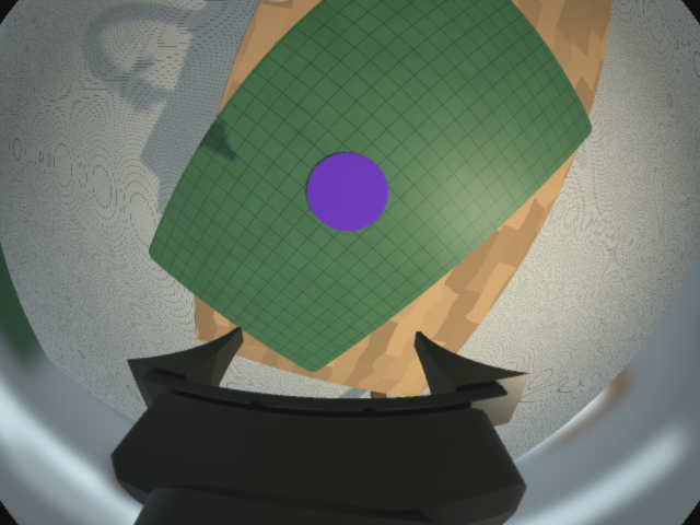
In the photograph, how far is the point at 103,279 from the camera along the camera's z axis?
4.575ft

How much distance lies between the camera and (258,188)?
1.080 ft

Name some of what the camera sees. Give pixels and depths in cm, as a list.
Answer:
- coaster [347, 191]: 32.8 cm

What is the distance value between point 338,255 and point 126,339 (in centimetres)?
249.5

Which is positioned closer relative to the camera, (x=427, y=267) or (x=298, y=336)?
(x=427, y=267)

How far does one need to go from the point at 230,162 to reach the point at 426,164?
0.848ft

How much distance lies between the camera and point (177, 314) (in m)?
1.51

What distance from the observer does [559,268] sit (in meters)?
1.32

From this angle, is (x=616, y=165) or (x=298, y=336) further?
(x=616, y=165)

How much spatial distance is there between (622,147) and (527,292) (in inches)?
47.93

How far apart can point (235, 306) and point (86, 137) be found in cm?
174.4

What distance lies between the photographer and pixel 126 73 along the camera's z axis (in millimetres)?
779

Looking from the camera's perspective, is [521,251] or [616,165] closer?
[521,251]

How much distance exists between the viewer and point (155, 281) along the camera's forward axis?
54.55 inches

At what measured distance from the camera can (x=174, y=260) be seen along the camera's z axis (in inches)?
15.03

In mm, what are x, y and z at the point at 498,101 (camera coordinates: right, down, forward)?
(197, -214, 265)

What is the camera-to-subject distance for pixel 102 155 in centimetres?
98.2

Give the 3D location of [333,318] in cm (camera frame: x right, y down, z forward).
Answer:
(-2.8, 9.4, 43.1)
